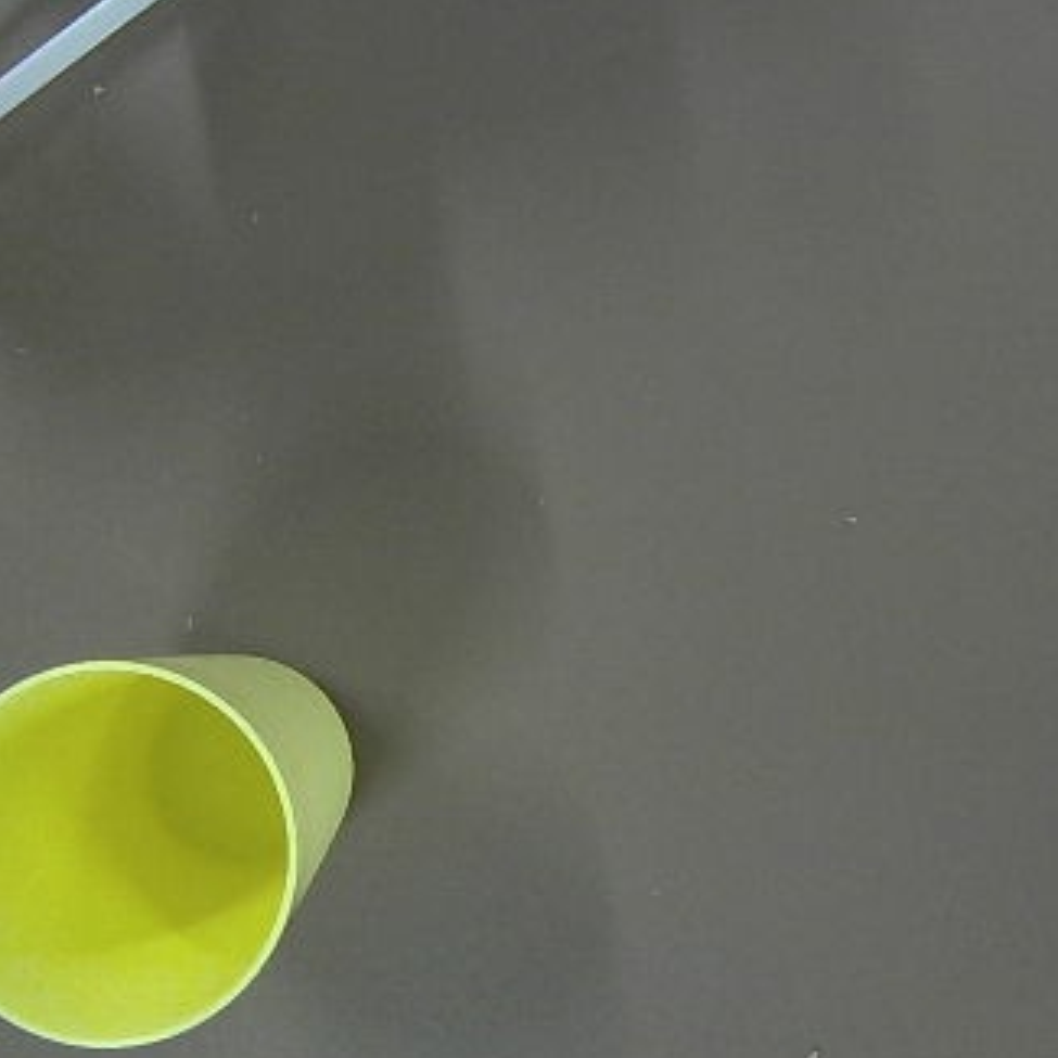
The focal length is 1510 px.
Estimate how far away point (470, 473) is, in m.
0.378
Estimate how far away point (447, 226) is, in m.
0.380
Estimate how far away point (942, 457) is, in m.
0.377
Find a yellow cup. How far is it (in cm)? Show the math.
Pixel: (128, 821)
Opposite edges: (133, 662), (133, 1043)
Apparent size = 1043 - 662 = 381 px
Actual size ≈ 8.5 cm
Distance = focal length × actual size / apparent size = 1510 × 8.5 / 381 = 33.7 cm
